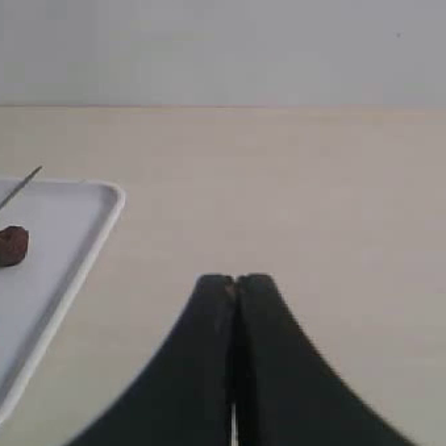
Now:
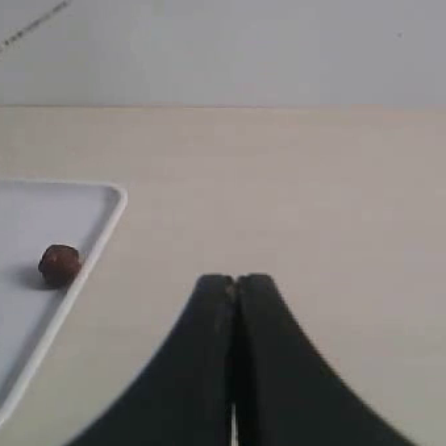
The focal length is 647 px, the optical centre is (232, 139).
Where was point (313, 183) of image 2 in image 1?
[312, 182]
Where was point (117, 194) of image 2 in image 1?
[116, 193]
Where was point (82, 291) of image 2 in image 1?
[80, 290]
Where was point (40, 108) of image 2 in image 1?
[38, 108]
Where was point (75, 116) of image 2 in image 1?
[73, 116]
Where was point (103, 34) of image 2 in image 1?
[101, 34]
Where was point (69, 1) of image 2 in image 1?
[67, 1]
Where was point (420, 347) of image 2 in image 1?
[418, 346]
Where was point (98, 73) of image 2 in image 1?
[96, 72]
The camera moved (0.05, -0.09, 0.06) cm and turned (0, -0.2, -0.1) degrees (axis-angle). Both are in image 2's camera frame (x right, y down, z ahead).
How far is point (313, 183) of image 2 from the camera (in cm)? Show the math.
Match in image 1: (312, 182)
Lens distortion: small
Without the rotation = (312, 182) rotated by (0, 0.2, 0.1) degrees = (314, 182)
Shift in x = 314 − 313 = 1 px, too small to triangulate
Depth by eye ≈ 55.6 cm
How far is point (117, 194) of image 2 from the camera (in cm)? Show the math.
Match in image 1: (116, 193)
Lens distortion: small
Without the rotation = (116, 193) rotated by (0, 0.2, 0.1) degrees = (118, 193)
Shift in x = 118 − 117 = 1 px, too small to triangulate
Depth by eye ≈ 53.7 cm
